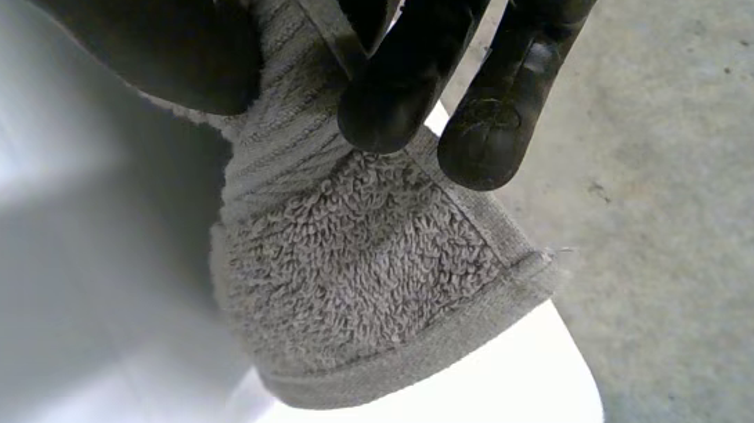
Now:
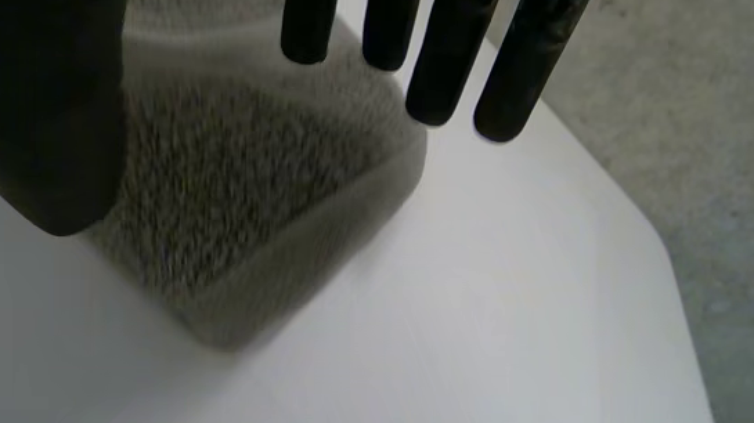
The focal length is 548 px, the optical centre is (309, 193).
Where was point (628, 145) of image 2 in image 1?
[591, 311]
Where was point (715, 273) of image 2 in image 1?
out of view
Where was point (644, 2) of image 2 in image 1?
[627, 196]
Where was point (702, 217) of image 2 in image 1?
[642, 392]
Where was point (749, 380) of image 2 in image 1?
out of view
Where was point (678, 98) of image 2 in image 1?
[641, 284]
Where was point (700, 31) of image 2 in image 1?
[670, 234]
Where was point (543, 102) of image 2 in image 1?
hidden
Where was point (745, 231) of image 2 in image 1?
[677, 415]
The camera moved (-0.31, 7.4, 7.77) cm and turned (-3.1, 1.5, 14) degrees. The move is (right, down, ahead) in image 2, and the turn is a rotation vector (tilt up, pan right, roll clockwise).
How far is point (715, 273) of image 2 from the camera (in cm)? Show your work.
Match in image 1: out of view, so can't triangulate
Estimated depth ≈ 59.2 cm
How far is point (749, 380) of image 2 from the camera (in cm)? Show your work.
Match in image 1: out of view, so can't triangulate
Estimated depth ≈ 62.2 cm
